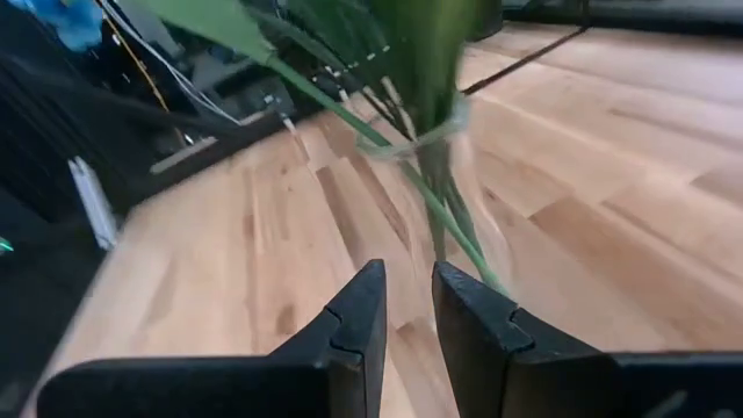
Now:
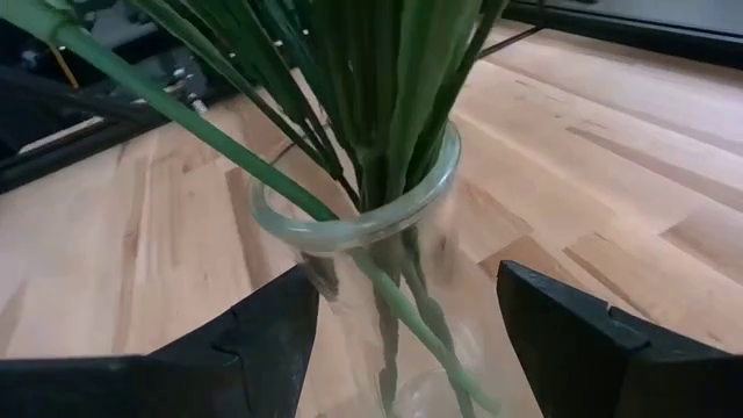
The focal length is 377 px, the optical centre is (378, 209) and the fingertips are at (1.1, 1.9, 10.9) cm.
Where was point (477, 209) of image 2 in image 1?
[527, 178]
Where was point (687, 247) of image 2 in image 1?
[710, 191]
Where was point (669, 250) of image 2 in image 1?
[694, 194]
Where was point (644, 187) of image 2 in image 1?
[675, 149]
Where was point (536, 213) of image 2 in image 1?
[578, 177]
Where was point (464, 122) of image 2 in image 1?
[516, 114]
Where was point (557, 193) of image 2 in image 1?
[597, 161]
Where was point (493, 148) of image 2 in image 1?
[541, 132]
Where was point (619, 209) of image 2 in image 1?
[651, 168]
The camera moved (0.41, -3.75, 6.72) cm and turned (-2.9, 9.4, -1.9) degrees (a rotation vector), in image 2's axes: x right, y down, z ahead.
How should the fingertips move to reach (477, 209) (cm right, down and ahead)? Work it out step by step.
Same point in image 1: (527, 178)
Lens distortion: small
With the camera's turn undone = (527, 178) rotated by (2.9, -9.4, 1.9) degrees = (461, 164)
Parallax in y = 164 − 209 = -45 px
Pixels from centre = 164 − 209 = -45 px
Depth = (focal length × move down − pixels from centre × move ahead) ÷ parallax = (377 × (-3.75) − (-45) × 6.72) ÷ (-45) = (-1413.75 − (-302.4)) ÷ (-45) = -1111.35 ÷ (-45) = 24.7 cm
Right of the camera = (x − centre x) × depth ÷ focal length = (477 − 378) × 24.7 ÷ 377 = 6.5 cm
Down from the camera = (y − centre y) × depth ÷ focal length = (209 − 209) × 24.7 ÷ 377 = 0.0 cm
From the fingertips = (right, down, depth) − fingertips = (6.5, 0.0, 24.7) − (1.1, 1.9, 10.9) = (5.4, -1.9, 13.8) cm
Between the fingers? no
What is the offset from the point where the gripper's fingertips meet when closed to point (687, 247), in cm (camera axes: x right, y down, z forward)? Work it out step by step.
Same point in image 1: (710, 191)
Lens distortion: small
With the camera's turn undone = (710, 191) rotated by (2.9, -9.4, 1.9) degrees = (615, 184)
Parallax in x = 615 − 687 = -72 px
Pixels from centre = 615 − 378 = 237 px
Depth = (focal length × move right − pixels from centre × move ahead) ÷ parallax = (377 × 0.41 − 237 × 6.72) ÷ (-72) = (154.57 − 1592.64) ÷ (-72) = -1438.07 ÷ (-72) = 20.0 cm
Right of the camera ≈ 16.6 cm
Down from the camera ≈ 2.1 cm
From the fingertips = (right, down, depth) − fingertips = (16.6, 2.1, 20.0) − (1.1, 1.9, 10.9) = (15.5, 0.2, 9.1) cm
Between the fingers? no
